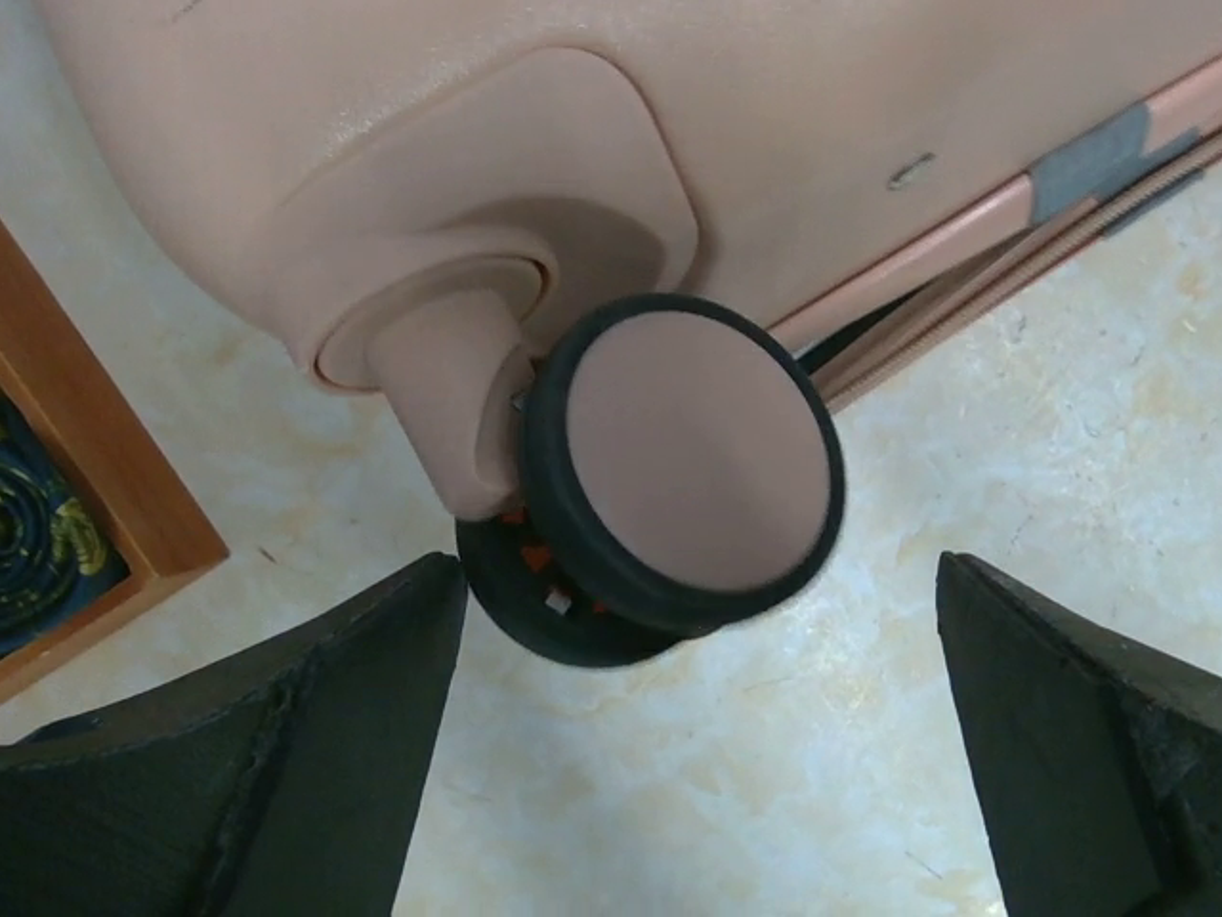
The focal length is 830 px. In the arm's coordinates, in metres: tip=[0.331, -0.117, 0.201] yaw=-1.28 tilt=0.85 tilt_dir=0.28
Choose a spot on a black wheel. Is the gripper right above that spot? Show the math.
Black wheel: at (533, 602)
Going straight down, the gripper lands at: (697, 565)
Offset right in the picture ≈ -0.027 m
Offset up in the picture ≈ -0.002 m
Picture right, in the arm's axes = (cos(yaw), sin(yaw)) = (cos(-1.28), sin(-1.28)) = (0.287, -0.958)
Picture up, in the arm's axes = (-sin(yaw), cos(yaw)) = (0.958, 0.287)
Move = offset right × picture right + offset up × picture up = -0.027 × (0.287, -0.958) + (-0.002) × (0.958, 0.287) = (-0.010, 0.025) m
New position = tip + move = (0.331, -0.117) + (-0.010, 0.025) = (0.321, -0.092) m
Distance to move = √((-0.010)² + 0.025²) = 0.027 m
Lined up (within 0.02 m)? 0.027 ≥ 0.02, so no
